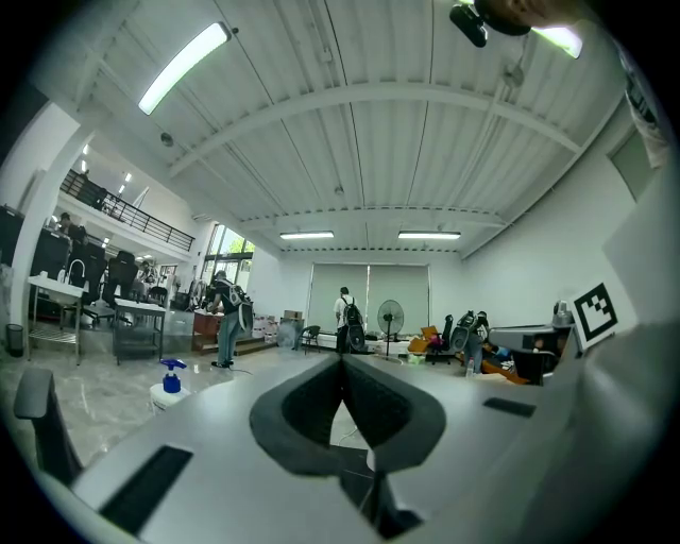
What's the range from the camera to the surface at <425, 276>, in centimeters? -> around 497.2 centimeters
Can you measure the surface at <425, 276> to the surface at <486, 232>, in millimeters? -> around 2302 millimeters
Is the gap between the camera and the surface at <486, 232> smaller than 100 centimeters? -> no
